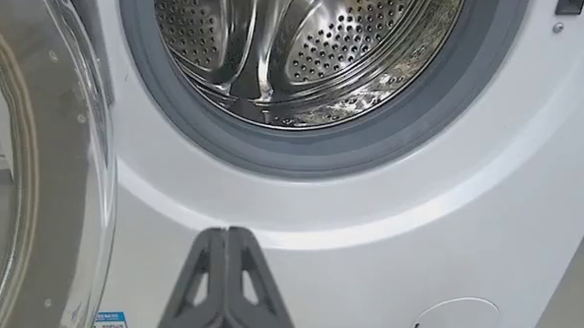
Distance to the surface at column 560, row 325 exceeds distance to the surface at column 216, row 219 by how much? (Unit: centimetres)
24.5 centimetres
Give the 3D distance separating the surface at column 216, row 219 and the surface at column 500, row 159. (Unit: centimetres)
29.4 centimetres
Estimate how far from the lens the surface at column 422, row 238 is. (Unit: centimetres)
53.6 centimetres
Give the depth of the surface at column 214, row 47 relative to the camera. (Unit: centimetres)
79.7 centimetres
